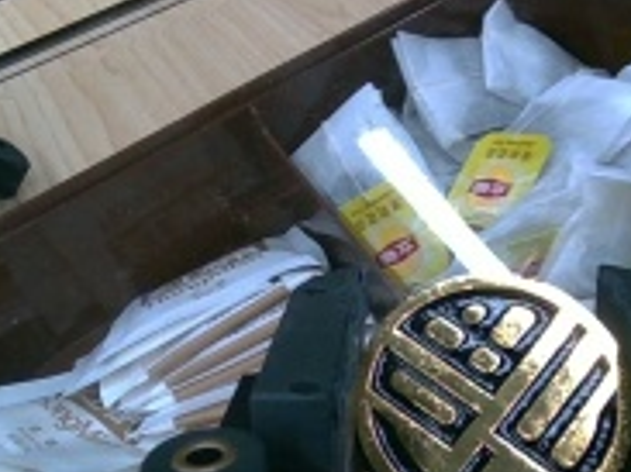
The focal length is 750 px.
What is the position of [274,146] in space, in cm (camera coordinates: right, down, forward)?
(-1.1, -2.6, 22.6)

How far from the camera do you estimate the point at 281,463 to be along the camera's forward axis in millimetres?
71

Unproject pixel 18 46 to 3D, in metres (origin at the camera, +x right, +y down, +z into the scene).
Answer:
(-0.131, -0.085, 0.361)

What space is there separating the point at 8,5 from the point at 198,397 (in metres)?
0.268

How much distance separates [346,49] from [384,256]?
65 mm

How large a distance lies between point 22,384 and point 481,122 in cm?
15.3

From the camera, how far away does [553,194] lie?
192 mm

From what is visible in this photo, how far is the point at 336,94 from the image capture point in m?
0.236

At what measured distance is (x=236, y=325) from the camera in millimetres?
207

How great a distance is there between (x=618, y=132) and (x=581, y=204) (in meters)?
0.028

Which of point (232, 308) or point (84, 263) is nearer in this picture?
point (232, 308)

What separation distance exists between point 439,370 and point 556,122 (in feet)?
0.468

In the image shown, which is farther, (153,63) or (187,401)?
(153,63)

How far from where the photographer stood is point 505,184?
0.676ft

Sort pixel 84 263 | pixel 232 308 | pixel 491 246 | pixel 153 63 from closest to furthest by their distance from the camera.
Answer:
pixel 491 246 → pixel 232 308 → pixel 84 263 → pixel 153 63

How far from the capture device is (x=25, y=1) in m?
0.381

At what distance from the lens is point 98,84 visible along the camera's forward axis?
33.8 centimetres

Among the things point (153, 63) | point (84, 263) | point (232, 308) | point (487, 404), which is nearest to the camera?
point (487, 404)

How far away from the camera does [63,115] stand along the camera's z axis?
33.1cm

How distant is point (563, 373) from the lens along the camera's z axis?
0.276ft

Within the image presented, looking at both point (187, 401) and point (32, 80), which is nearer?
point (187, 401)

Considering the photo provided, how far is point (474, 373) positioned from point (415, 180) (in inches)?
5.43

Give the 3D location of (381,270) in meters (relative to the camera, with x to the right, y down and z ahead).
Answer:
(0.019, 0.010, 0.210)
